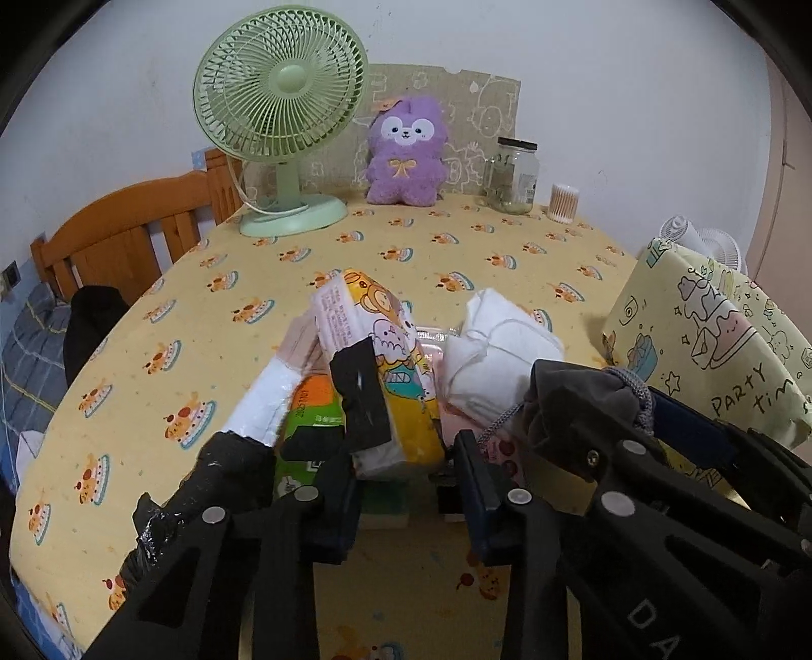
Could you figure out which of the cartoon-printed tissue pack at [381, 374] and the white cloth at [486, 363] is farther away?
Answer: white cloth
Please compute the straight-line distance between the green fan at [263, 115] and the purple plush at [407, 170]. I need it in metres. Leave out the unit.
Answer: 0.260
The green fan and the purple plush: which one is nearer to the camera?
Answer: green fan
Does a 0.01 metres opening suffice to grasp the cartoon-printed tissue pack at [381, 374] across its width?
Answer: No
